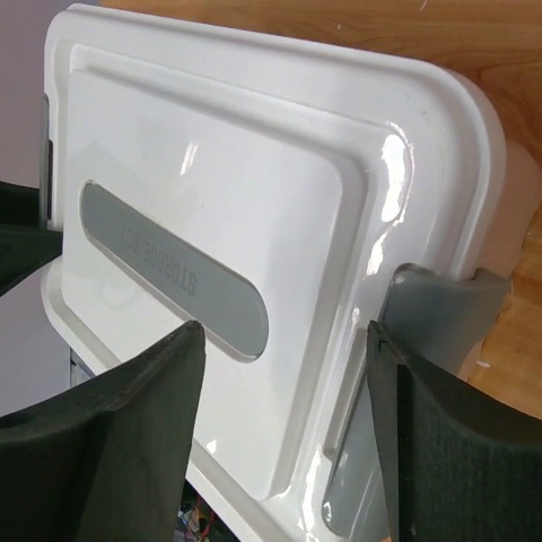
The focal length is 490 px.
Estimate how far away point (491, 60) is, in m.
0.265
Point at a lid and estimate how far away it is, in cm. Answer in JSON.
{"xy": [278, 166], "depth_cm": 17.0}
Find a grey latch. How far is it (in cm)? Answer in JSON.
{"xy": [440, 311], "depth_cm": 13.9}
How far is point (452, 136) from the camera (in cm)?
13.1
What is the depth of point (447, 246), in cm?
13.9
